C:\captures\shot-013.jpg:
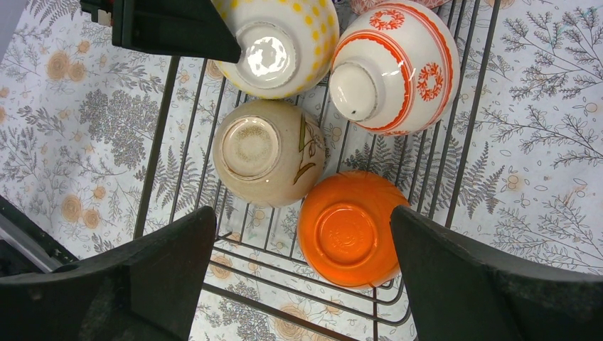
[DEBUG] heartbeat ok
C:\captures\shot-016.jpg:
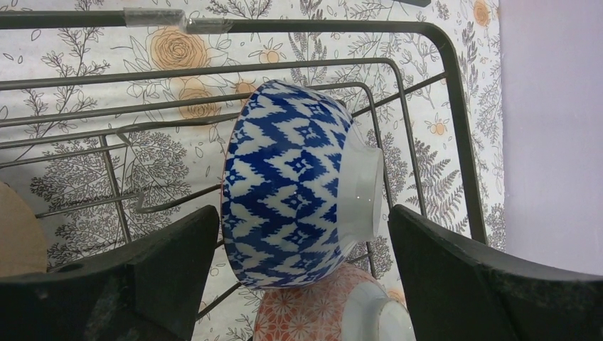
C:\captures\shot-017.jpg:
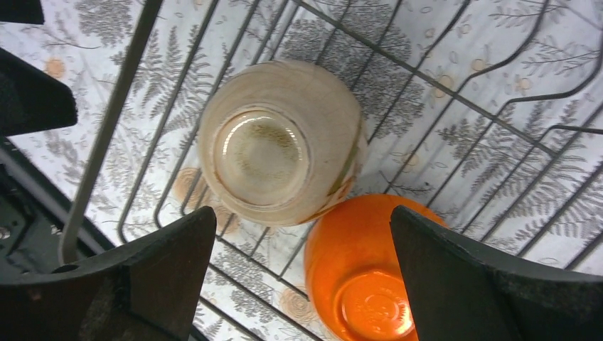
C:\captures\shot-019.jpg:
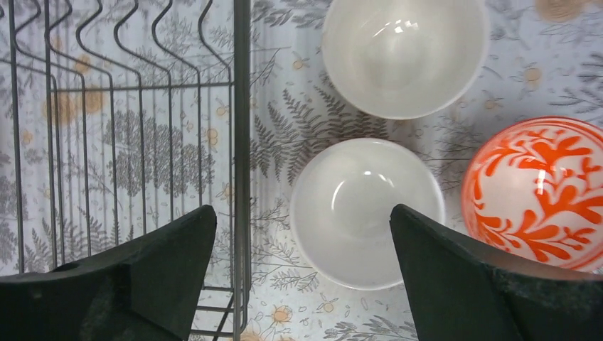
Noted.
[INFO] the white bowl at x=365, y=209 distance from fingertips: 15.2cm
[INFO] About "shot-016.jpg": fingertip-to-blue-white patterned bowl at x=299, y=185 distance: 3.4cm
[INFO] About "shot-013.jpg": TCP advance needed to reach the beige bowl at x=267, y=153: 10.8cm
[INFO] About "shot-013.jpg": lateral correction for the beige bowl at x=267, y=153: left: 3.3cm
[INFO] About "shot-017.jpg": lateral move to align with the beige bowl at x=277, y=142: left: 1.4cm
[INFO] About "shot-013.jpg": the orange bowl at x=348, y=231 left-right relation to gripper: right
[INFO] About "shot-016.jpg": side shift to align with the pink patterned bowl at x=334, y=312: right: 1.7cm
